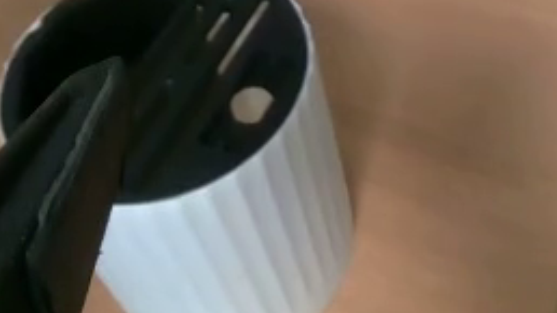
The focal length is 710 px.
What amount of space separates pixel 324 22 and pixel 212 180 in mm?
343

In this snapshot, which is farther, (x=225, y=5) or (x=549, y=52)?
(x=549, y=52)

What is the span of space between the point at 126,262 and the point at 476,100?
1.047 feet

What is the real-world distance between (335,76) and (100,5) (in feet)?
0.819

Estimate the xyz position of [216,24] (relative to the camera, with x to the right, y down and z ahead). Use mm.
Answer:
(-30, -67, 353)

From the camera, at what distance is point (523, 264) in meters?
0.468

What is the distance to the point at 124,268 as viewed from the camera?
0.353 m

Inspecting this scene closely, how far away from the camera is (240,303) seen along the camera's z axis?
390 mm

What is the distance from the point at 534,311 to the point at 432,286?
67 millimetres

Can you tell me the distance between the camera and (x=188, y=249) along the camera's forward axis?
33.1cm

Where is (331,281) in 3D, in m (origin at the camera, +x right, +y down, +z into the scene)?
(0.035, 0.080, 0.460)

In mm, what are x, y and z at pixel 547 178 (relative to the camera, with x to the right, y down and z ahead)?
(196, 16, 500)

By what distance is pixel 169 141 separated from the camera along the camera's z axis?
0.319 metres

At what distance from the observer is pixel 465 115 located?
0.541 metres

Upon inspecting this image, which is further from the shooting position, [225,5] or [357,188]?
[357,188]

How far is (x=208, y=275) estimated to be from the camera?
0.354m

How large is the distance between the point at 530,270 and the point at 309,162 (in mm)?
202

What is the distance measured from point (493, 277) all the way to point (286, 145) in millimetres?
218

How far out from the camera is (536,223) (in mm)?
483

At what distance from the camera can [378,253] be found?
488mm
